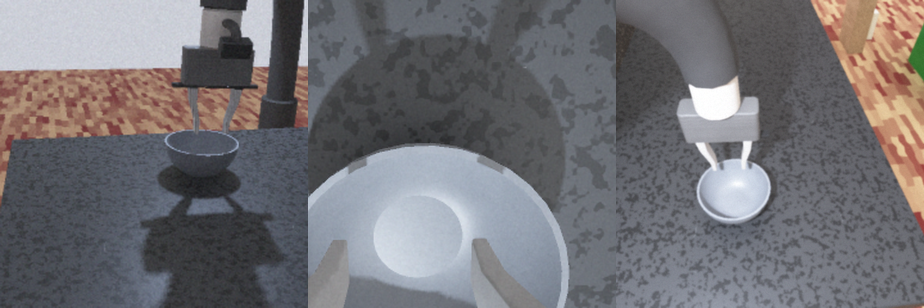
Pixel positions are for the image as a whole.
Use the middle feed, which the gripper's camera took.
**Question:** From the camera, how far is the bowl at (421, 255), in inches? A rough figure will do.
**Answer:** 9 in.

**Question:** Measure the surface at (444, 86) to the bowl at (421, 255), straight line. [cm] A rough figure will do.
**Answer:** 9 cm.

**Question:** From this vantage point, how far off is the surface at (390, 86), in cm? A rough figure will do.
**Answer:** 21 cm.

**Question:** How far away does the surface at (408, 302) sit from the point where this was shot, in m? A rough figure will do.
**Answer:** 0.23 m.

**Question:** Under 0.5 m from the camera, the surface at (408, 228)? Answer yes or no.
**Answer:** Yes.

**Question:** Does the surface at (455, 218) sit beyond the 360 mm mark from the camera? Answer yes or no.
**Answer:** No.

